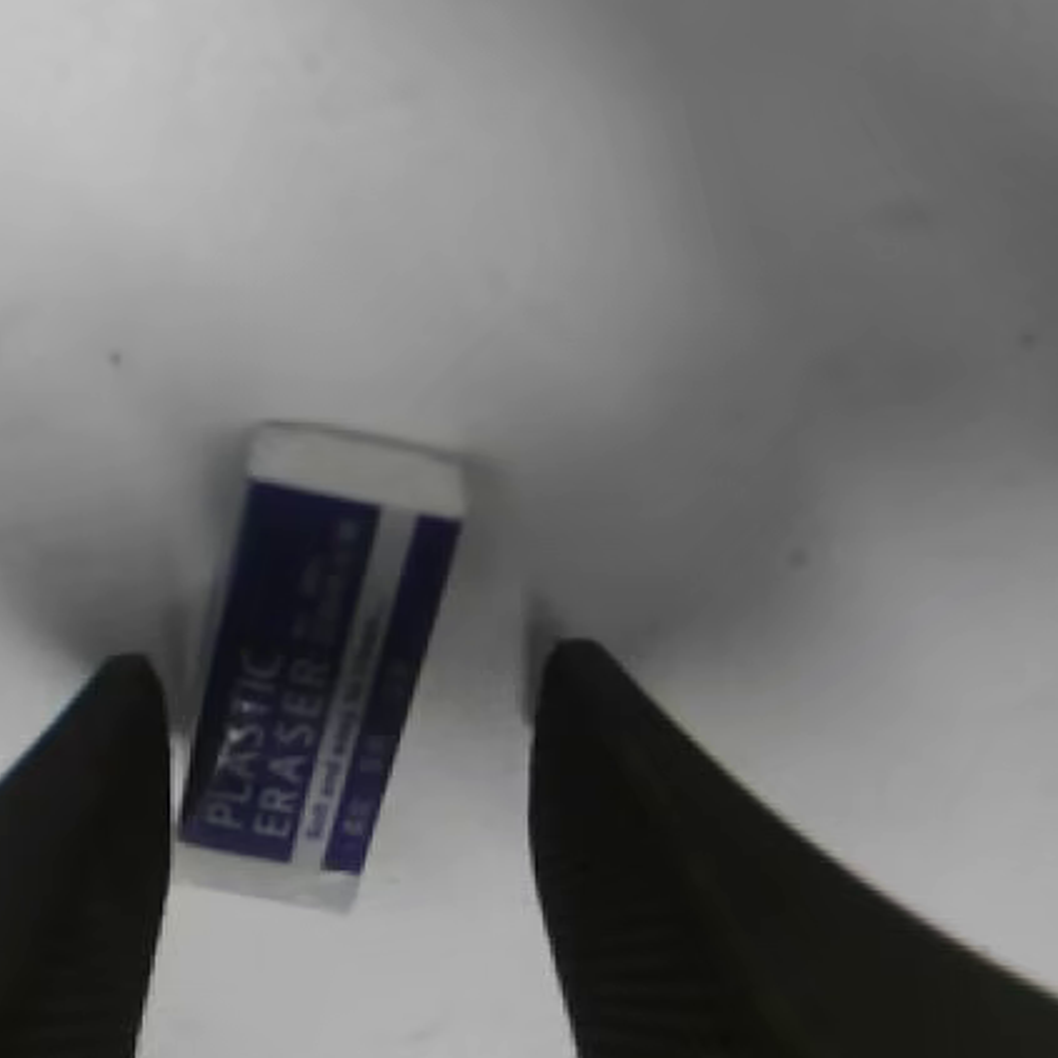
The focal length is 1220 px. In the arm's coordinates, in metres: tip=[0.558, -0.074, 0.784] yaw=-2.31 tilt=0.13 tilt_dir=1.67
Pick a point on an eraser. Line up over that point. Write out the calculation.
Eraser: at (323, 696)
Where the gripper would land: (354, 747)
Gap right in the picture ~ -0.003 m
Gap up in the picture ~ 0.011 m
Picture right, in the arm's axes = (cos(yaw), sin(yaw)) = (cos(-2.31), sin(-2.31)) = (-0.674, -0.739)
Picture up, in the arm's axes = (-sin(yaw), cos(yaw)) = (0.739, -0.674)
Move = gap right * picture right + gap up * picture up = -0.003 * (-0.674, -0.739) + 0.011 * (0.739, -0.674) = (0.010, -0.005) m
New position = tip + move = (0.558, -0.074) + (0.010, -0.005) = (0.568, -0.079) m
Distance to move = sqrt(0.010**2 + (-0.005)**2) = 0.011 m
Lined up before the move (within 0.02 m)? 0.011 < 0.02, so yes
